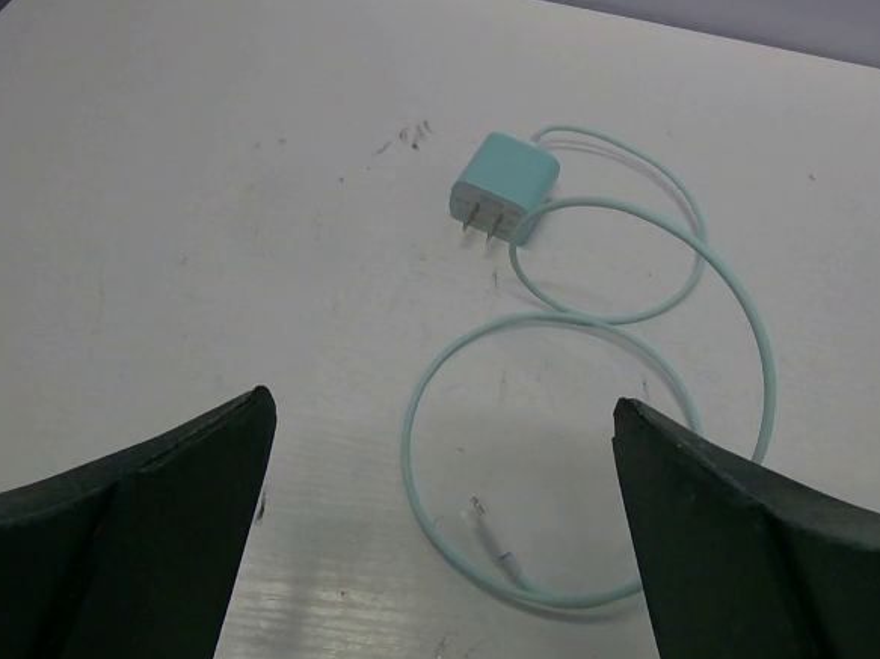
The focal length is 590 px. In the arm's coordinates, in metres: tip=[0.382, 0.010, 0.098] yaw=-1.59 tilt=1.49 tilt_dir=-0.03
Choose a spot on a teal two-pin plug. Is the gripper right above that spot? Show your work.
Teal two-pin plug: at (503, 189)
Spot straight below the gripper: (416, 516)
Gap right in the picture ≈ 0.029 m
Gap up in the picture ≈ 0.146 m
Picture right, in the arm's axes = (cos(yaw), sin(yaw)) = (cos(-1.59), sin(-1.59)) = (-0.019, -1.000)
Picture up, in the arm's axes = (-sin(yaw), cos(yaw)) = (1.000, -0.019)
Move = gap right * picture right + gap up * picture up = 0.029 * (-0.019, -1.000) + 0.146 * (1.000, -0.019) = (0.145, -0.032) m
Goal = tip + move = (0.382, 0.010) + (0.145, -0.032) = (0.527, -0.022) m
Length of the move = sqrt(0.145^2 + (-0.032)^2) = 0.148 m
Lined up (within 0.02 m)? 0.148 >= 0.02, so no
